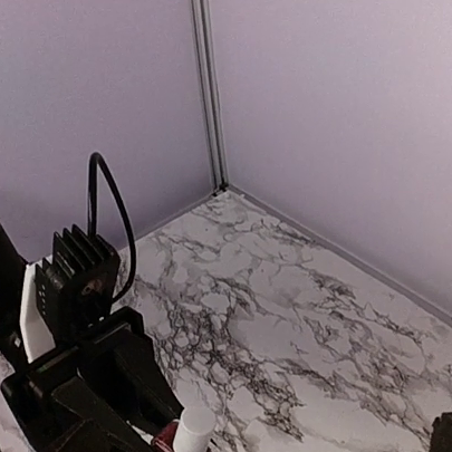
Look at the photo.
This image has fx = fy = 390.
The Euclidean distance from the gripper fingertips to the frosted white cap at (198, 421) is 7 centimetres.
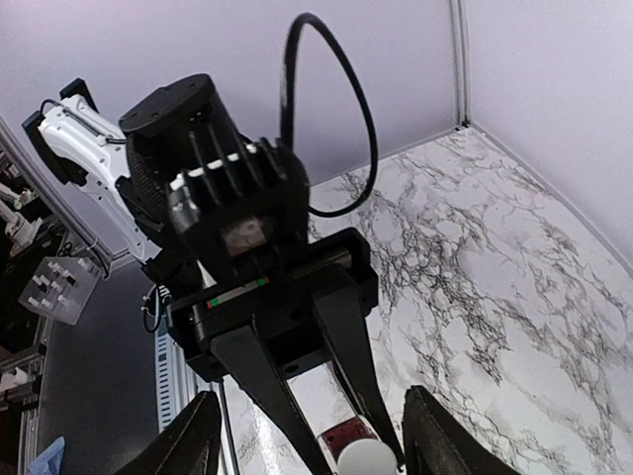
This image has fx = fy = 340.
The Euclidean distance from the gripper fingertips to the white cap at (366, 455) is 2 centimetres.
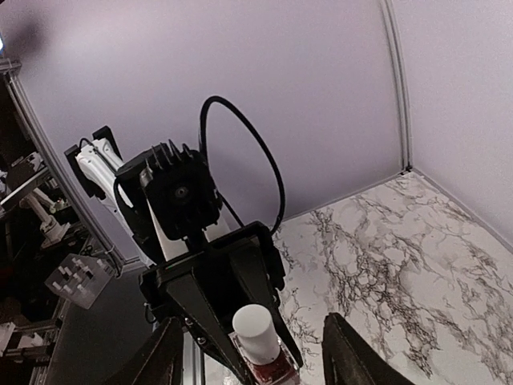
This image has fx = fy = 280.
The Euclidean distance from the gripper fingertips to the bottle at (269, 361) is 3 centimetres.
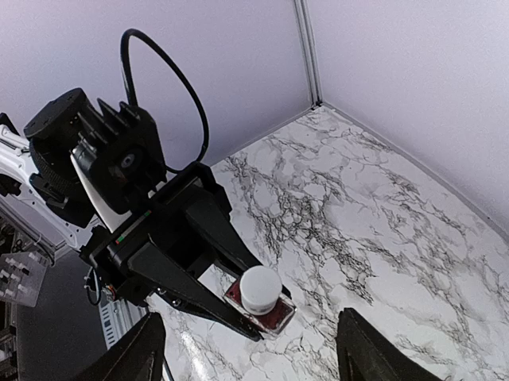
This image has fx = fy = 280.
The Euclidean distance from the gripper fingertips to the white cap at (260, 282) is 2 centimetres.
